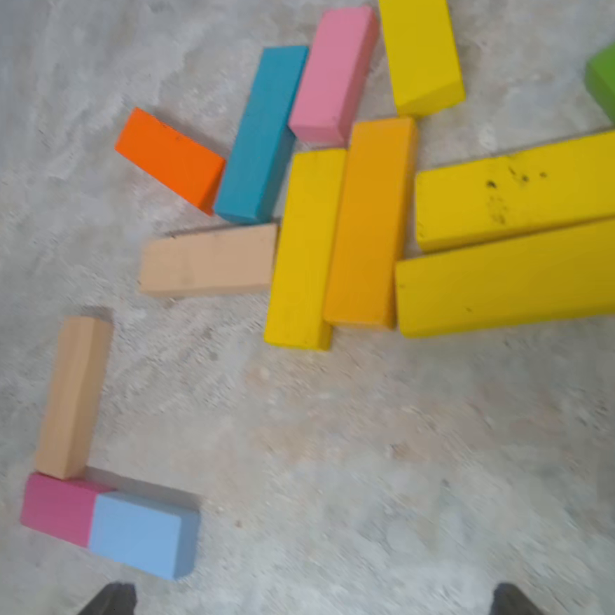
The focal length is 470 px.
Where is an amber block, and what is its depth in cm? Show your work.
Position in the image: (372, 219)
Opposite edges: (357, 326), (385, 119)
Size in the image = √((385 - 357)² + (326 - 119)²) = 209 px
Actual size ≈ 9.2 cm
Distance from the camera = focal length · actual size / size in the image = 470 · 9.2 / 209 = 20.7 cm
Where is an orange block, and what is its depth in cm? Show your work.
Position in the image: (172, 158)
Opposite edges: (160, 182), (188, 136)
Size in the image = √((188 - 160)² + (182 - 136)²) = 54 px
Actual size ≈ 3.0 cm
Distance from the camera = focal length · actual size / size in the image = 470 · 3.0 / 54 = 26.1 cm
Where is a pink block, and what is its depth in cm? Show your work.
Position in the image: (335, 70)
Opposite edges: (305, 65), (365, 82)
Size in the image = √((365 - 305)² + (82 - 65)²) = 62 px
Actual size ≈ 3.3 cm
Distance from the camera = focal length · actual size / size in the image = 470 · 3.3 / 62 = 25.0 cm
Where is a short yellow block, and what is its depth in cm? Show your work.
Position in the image: (422, 38)
Opposite edges: (385, 49), (453, 36)
Size in the image = √((453 - 385)² + (49 - 36)²) = 69 px
Actual size ≈ 3.1 cm
Distance from the camera = focal length · actual size / size in the image = 470 · 3.1 / 69 = 21.1 cm
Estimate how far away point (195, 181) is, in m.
0.270
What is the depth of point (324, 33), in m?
0.246
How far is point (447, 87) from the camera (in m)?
0.210
